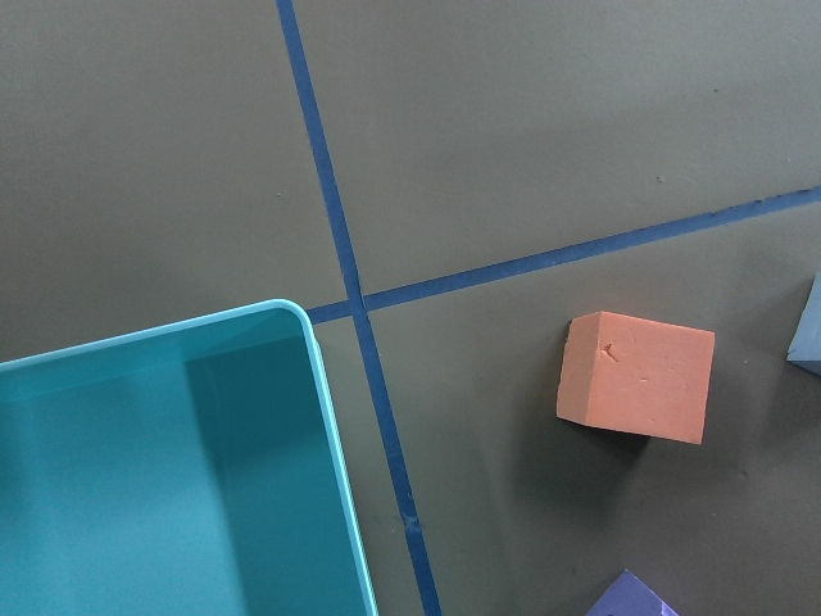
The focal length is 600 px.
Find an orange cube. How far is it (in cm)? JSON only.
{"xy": [634, 372], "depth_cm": 31.3}
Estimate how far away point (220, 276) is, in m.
0.364
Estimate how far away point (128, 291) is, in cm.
36.1
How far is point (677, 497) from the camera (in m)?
0.367
